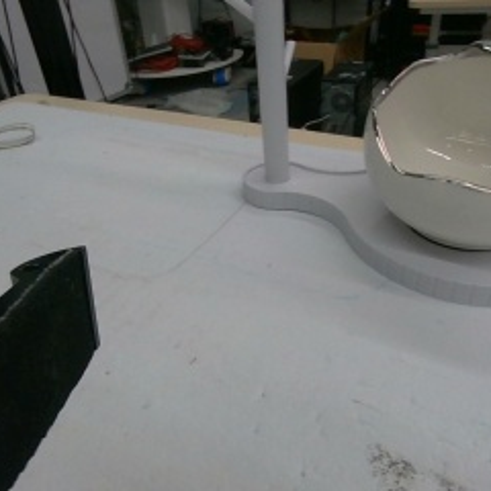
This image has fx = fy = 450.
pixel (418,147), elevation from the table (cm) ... 5.1
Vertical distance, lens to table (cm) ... 18.3
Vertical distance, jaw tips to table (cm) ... 11.0
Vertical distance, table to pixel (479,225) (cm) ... 4.6
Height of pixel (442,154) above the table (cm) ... 4.6
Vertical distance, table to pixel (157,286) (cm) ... 0.0
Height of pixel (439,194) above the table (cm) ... 6.3
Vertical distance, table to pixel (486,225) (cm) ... 4.7
